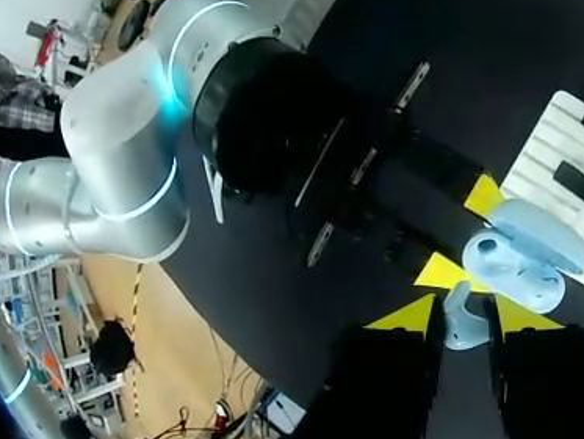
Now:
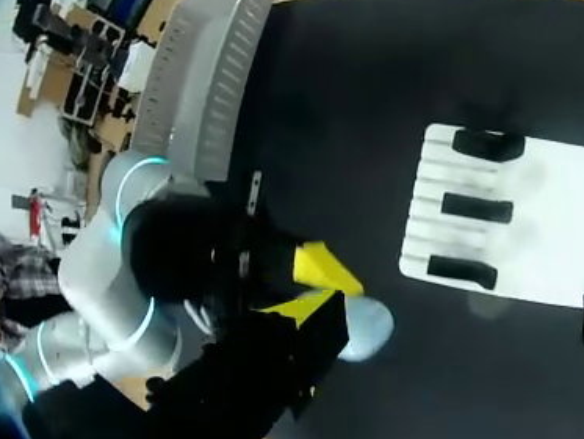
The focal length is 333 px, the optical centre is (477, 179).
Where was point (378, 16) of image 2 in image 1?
out of view
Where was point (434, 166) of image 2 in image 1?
[552, 132]
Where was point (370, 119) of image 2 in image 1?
[497, 60]
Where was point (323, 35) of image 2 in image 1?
out of view
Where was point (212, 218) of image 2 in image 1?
[340, 93]
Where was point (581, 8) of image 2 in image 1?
out of view
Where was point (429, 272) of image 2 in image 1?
hidden
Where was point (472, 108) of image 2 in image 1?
out of view
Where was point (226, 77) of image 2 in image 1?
out of view
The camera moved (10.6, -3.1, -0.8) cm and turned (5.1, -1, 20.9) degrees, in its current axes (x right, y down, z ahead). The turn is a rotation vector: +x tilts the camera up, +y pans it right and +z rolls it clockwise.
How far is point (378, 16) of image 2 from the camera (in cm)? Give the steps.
Match in image 1: out of view, so can't triangulate
Depth by eye ≈ 37.6 cm
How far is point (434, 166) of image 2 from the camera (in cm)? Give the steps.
Match in image 1: (552, 132)
Lens distortion: small
With the camera's turn undone = (552, 132) rotated by (-5.1, 1, -20.9) degrees = (541, 137)
Disparity in x = 541 - 434 = 107 px
Pixels from centre = 541 - 477 = 64 px
Depth = (focal length * move right - pixels from centre * move ahead) / disparity = (333 * 10.6 - 64 * (-0.8)) / 107 = (3529.8 - (-51.2)) / 107 = 3581 / 107 = 33.5 cm
